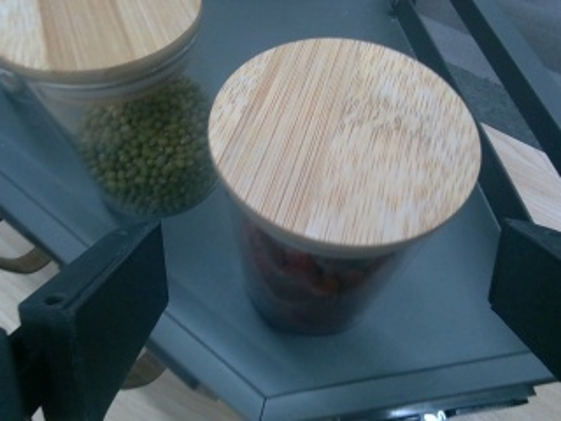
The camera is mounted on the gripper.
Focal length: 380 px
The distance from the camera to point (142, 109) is 13 cm.
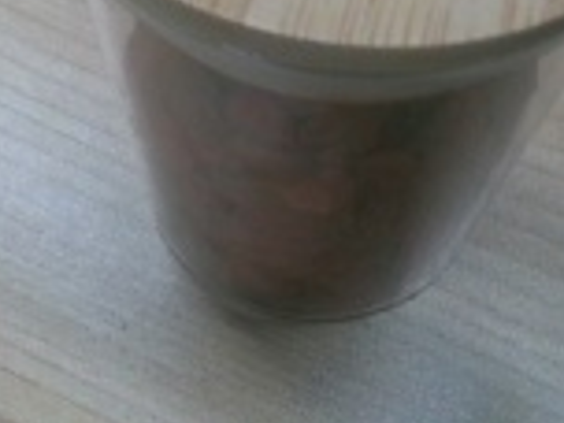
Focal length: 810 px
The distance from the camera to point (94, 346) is 13 cm.
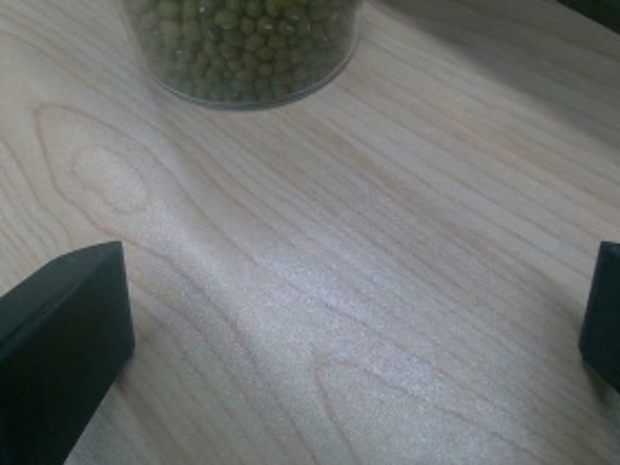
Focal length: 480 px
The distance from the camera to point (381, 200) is 10 cm.
